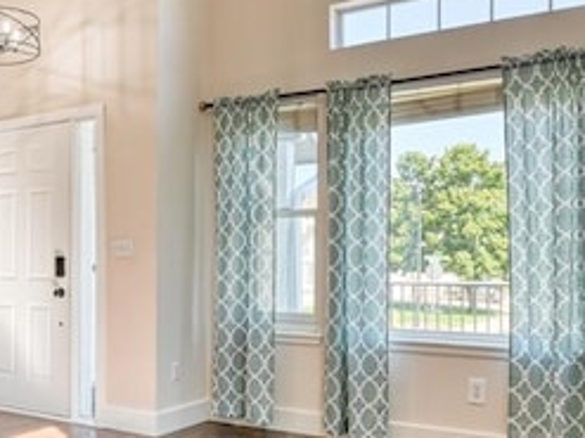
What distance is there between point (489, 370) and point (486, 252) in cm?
69

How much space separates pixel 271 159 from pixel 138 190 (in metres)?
0.90

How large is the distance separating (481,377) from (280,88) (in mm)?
2217

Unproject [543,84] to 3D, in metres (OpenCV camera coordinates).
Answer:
(1.30, -0.71, 4.55)

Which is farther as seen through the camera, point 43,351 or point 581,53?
point 43,351

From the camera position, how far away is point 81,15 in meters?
5.30

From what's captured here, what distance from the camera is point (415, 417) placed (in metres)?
4.84

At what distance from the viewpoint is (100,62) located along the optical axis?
5.20 metres

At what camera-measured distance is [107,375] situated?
5072 mm

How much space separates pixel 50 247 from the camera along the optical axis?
5.30 metres

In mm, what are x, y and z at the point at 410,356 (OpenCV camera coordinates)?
(688, 844, 4882)

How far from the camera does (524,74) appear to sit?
15.1ft

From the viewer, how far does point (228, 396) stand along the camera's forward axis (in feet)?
17.2

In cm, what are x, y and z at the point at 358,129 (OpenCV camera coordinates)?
(37, -55, 496)

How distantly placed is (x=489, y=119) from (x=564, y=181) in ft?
2.08

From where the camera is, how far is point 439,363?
4820 millimetres

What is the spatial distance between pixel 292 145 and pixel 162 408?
77.2 inches

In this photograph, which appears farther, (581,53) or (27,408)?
(27,408)

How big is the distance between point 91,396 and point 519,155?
315cm

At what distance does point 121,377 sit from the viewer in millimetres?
5019

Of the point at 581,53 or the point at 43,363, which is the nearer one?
the point at 581,53
